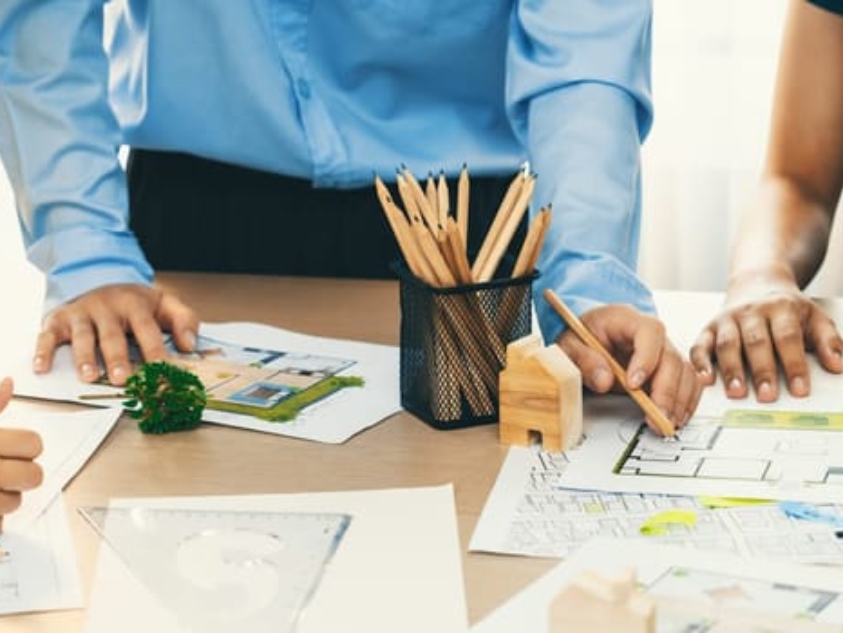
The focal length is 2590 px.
**Do you know how wide the black mesh pencil holder @ (x=456, y=346) is? Measure in metres. Answer in JSON.**
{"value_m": 0.09}

**Estimate the camera's range to the black mesh pencil holder @ (x=456, y=346). Measure in metres. Answer in JSON.**
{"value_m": 1.57}

**Estimate the real-world distance between the black mesh pencil holder @ (x=456, y=346) and the shirt cuff @ (x=87, y=263). Measure in metres. Answer in JSON.**
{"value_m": 0.37}

**Which object, the shirt cuff @ (x=87, y=263) or the blueprint @ (x=795, y=529), has more distance to the camera? Answer in JSON.**
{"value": "shirt cuff"}

